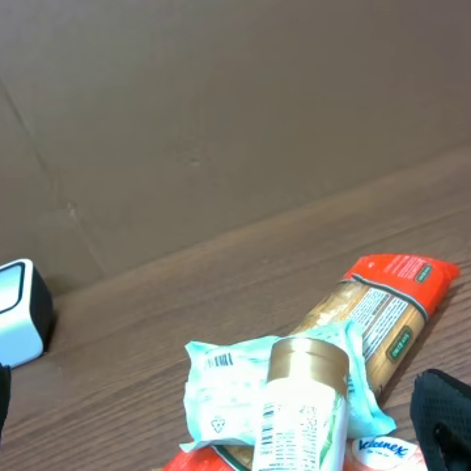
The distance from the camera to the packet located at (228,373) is 28.9cm.
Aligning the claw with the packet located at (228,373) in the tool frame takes 1.1cm right and 13.6cm down.
